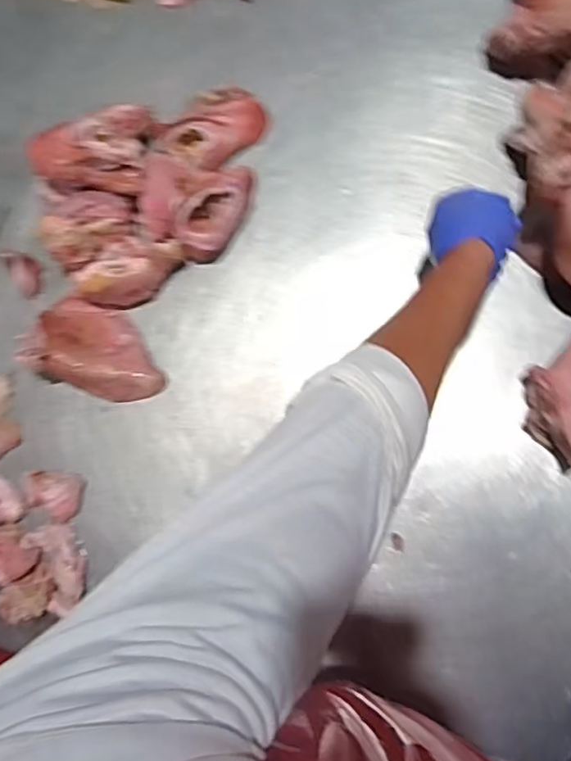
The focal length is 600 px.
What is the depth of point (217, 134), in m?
0.69
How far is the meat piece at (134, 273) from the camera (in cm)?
69.4
